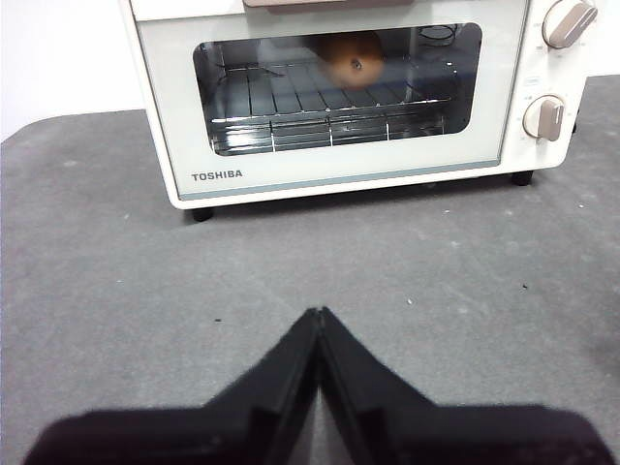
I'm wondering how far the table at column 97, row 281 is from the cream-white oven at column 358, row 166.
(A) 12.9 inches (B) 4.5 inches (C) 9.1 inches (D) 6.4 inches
C
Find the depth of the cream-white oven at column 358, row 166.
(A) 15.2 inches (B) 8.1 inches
A
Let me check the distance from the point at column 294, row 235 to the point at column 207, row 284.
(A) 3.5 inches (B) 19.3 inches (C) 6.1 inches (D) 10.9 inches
A
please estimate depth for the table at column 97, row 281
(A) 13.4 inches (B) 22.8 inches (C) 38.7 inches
A
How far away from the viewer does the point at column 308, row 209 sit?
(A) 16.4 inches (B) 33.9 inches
A
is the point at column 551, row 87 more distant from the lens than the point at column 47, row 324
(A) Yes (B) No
A
